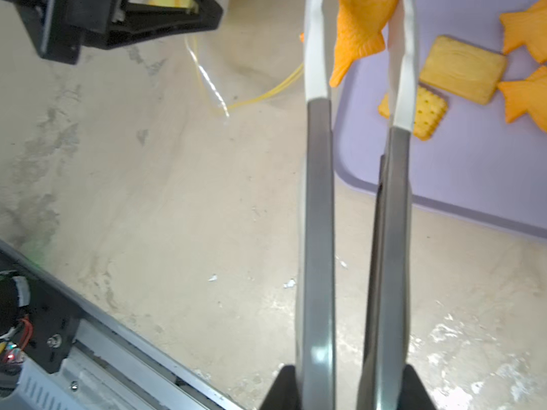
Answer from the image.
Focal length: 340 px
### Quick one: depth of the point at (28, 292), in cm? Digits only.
46.4

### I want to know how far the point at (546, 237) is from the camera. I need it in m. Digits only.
0.203

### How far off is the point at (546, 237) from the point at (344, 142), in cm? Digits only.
16.8

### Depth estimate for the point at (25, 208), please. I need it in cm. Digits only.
50.0

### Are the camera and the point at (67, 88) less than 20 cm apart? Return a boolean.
False

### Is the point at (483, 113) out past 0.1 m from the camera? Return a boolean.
True

